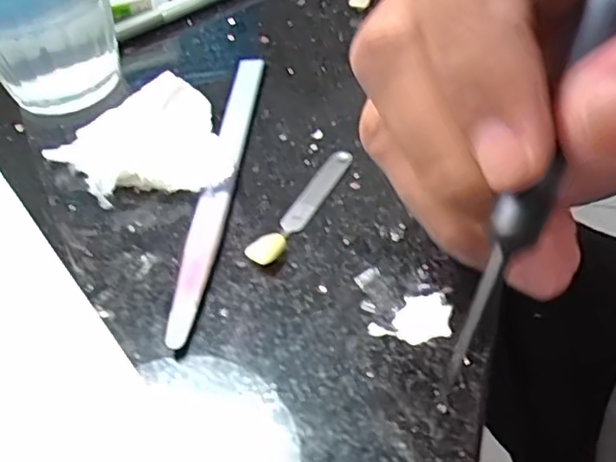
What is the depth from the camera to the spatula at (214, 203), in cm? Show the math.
Edge pixels: (255, 58), (172, 350)
Actual size across the view: about 10.0 cm
Apparent size = sqrt((255 - 172)^2 + (350 - 58)^2) = 304 px
Focal length: about 630 px
Depth = focal length * actual size / apparent size = 630 * 10.0 / 304 = 20.7 cm
